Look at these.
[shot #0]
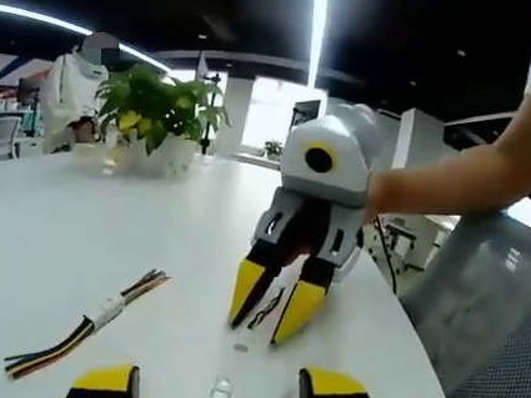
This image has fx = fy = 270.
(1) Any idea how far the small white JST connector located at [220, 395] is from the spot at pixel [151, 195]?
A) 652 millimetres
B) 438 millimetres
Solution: B
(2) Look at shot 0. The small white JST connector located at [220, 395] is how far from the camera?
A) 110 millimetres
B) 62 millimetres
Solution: A
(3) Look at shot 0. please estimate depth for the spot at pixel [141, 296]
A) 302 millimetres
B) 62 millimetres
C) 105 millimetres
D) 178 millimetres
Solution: D
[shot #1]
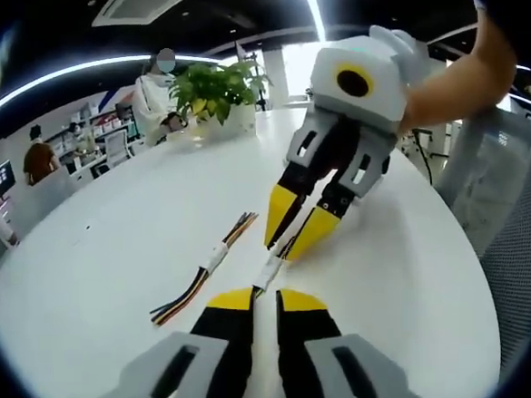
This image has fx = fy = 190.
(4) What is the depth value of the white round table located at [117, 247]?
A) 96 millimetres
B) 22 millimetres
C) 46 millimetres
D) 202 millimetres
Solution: D
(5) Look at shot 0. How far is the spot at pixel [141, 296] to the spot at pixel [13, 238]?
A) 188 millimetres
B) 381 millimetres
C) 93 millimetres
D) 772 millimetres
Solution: A
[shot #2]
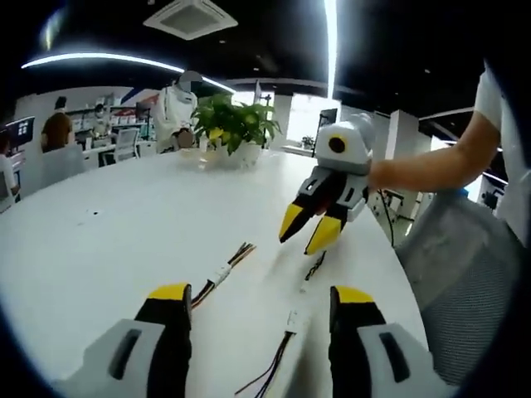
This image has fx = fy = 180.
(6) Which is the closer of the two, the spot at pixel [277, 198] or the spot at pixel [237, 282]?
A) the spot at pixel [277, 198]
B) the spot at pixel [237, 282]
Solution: B
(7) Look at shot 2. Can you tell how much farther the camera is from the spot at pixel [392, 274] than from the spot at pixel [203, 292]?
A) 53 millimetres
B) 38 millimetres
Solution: A
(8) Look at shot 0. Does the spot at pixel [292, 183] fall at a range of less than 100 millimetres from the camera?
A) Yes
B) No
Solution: B
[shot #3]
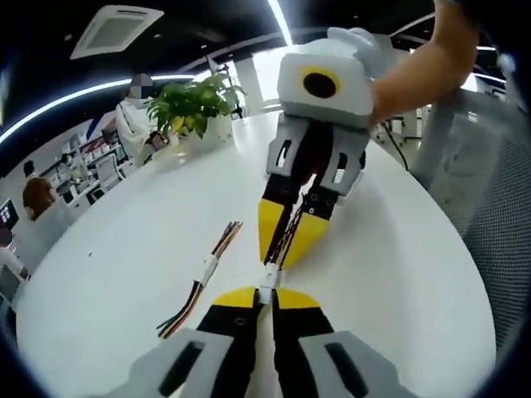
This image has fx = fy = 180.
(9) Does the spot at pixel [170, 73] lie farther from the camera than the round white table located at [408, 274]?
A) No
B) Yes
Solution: B
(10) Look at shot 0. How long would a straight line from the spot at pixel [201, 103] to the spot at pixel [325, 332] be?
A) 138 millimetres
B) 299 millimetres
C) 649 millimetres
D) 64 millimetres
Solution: C
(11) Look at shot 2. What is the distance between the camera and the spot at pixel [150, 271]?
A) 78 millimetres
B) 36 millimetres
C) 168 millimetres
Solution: C
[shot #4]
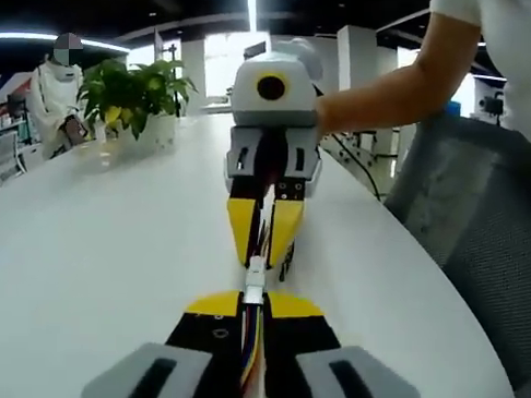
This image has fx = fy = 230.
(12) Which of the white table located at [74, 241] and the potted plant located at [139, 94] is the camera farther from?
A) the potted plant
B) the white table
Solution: A
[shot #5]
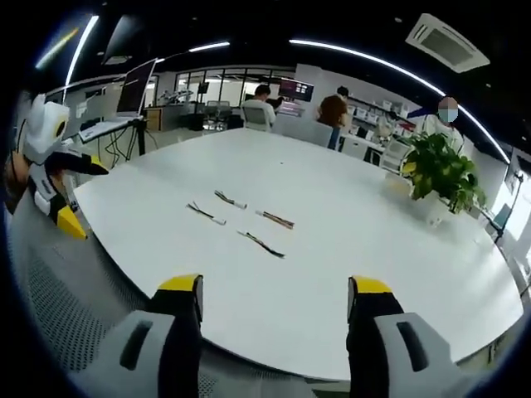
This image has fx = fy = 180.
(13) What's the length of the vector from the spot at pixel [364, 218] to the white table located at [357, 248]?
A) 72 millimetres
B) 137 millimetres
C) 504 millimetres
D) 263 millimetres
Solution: B
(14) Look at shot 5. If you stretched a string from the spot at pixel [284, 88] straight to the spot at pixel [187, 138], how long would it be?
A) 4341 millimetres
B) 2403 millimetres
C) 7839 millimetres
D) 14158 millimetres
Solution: B
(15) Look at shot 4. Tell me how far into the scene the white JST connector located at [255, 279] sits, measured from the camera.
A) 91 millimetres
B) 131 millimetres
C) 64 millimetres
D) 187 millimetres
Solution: B
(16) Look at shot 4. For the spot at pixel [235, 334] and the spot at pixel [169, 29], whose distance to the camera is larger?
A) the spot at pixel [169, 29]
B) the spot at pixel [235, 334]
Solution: A
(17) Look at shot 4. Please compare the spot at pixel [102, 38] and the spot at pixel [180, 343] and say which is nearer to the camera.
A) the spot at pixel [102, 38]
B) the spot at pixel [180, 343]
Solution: B
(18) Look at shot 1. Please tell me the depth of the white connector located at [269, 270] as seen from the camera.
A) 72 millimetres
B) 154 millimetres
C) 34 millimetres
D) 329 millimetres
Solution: B
